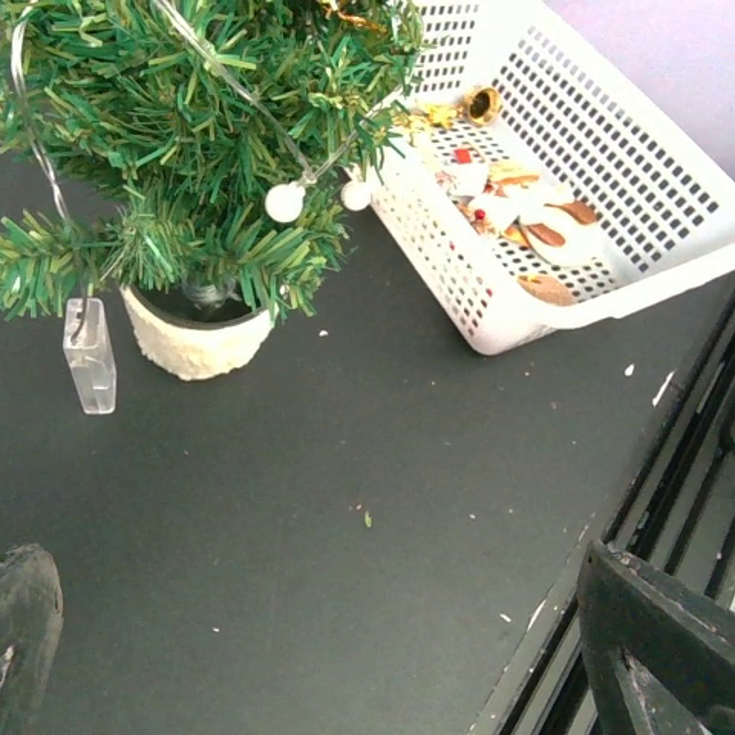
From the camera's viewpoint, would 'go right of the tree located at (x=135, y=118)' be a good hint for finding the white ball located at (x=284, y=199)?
yes
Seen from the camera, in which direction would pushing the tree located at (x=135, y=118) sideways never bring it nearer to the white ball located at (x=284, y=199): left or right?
left
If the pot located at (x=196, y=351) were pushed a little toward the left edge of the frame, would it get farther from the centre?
yes
